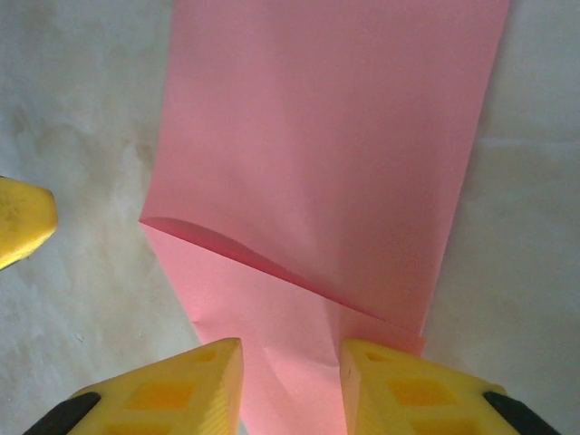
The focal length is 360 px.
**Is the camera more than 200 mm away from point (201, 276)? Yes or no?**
no

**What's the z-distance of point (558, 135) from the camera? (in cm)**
around 7 cm

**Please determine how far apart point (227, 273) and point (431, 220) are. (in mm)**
around 66 mm

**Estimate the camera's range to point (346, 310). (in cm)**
around 10 cm

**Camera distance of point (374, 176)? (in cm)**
around 9 cm

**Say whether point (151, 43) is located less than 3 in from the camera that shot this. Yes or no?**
no

